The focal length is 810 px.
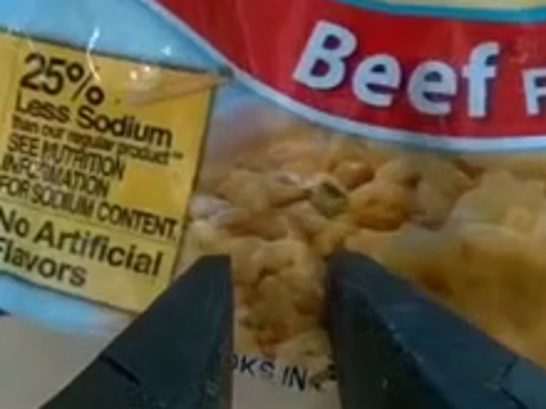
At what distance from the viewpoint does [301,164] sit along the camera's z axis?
0.106 metres

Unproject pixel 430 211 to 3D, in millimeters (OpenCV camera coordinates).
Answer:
(20, 1, 103)

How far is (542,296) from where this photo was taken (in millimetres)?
100

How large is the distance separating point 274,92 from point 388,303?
0.105 feet

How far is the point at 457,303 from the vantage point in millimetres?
102

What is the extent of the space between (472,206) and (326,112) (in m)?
0.022

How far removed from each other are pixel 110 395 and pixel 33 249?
0.050 meters

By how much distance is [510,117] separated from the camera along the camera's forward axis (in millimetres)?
100

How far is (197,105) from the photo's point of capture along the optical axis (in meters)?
0.108

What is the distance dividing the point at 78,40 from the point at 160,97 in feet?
0.047

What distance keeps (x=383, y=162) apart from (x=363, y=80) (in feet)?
0.035

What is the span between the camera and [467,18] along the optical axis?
0.332 feet

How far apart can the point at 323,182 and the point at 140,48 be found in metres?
0.031

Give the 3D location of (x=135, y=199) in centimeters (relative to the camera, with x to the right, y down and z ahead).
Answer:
(-1.9, -0.1, 10.9)

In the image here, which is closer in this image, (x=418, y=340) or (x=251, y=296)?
(x=418, y=340)

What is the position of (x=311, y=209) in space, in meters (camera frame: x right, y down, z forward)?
(0.005, 0.001, 0.106)

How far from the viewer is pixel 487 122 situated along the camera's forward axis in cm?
10.1

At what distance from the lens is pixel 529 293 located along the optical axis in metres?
0.100

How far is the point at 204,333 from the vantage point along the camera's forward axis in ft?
0.264

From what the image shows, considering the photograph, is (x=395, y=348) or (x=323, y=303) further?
(x=323, y=303)

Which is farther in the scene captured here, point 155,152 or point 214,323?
point 155,152
